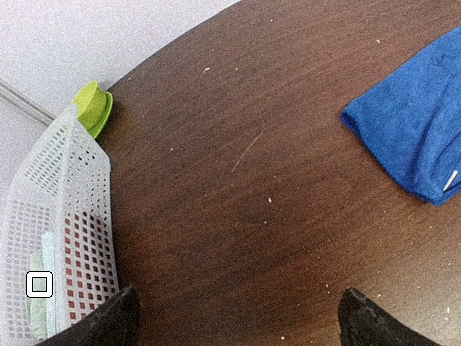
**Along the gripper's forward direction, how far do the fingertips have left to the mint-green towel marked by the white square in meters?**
The mint-green towel marked by the white square: 0.099 m.

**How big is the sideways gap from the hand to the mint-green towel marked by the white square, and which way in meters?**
My estimate is 0.287 m to the left.

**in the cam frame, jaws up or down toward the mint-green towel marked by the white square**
I'd say down.

